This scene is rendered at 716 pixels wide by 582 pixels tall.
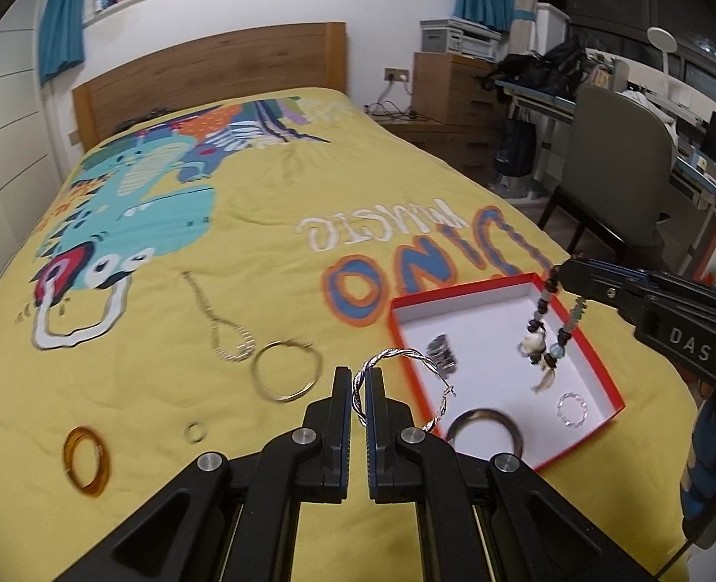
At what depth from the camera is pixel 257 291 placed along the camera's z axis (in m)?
0.358

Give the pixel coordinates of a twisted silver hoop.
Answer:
(402, 356)

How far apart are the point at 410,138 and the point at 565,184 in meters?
0.866

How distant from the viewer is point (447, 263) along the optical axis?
0.393 m

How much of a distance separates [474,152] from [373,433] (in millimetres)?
1882

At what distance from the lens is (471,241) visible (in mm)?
447

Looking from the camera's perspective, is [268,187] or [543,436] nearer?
[543,436]

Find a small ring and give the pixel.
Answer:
(572, 408)

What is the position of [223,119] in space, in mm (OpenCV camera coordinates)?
(-546, -702, 1004)

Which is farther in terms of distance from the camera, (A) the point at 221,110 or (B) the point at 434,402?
(A) the point at 221,110

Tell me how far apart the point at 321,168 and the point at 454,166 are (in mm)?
1243

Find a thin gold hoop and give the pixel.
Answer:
(286,373)

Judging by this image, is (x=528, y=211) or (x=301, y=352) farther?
(x=528, y=211)

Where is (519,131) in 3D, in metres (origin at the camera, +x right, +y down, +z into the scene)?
(0.872, -0.866, 1.309)

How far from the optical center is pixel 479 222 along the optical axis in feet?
1.629

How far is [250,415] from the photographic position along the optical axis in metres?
0.245

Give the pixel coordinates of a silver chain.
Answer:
[219,322]

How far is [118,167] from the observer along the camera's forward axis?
2.653 feet

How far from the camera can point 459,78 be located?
125.3 cm

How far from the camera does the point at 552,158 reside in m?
1.432

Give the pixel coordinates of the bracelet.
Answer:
(543, 326)

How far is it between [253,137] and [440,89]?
1095mm

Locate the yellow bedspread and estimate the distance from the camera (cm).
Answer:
(251, 237), 44.8 cm
